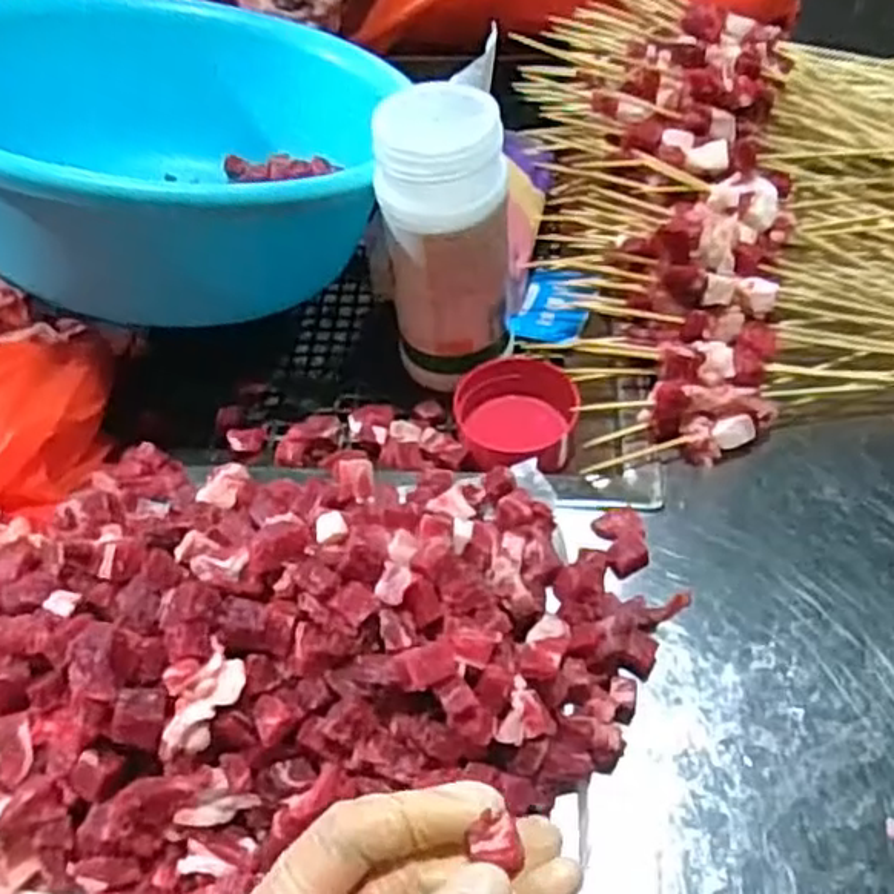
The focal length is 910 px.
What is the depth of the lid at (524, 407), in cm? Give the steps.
Edges: (452, 413), (578, 413)
Actual size ~ 6.8 cm
Size in the image = 578 - 452 = 126 px
Distance from the camera = focal length * actual size / size in the image = 910 * 6.8 / 126 = 49.1 cm
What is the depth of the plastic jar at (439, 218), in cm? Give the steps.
Edges: (437, 82), (450, 392)
Actual size ~ 16.1 cm
Size in the image = sqrt((450 - 437)**2 + (392 - 82)**2) = 310 px
Distance from the camera = focal length * actual size / size in the image = 910 * 16.1 / 310 = 47.3 cm
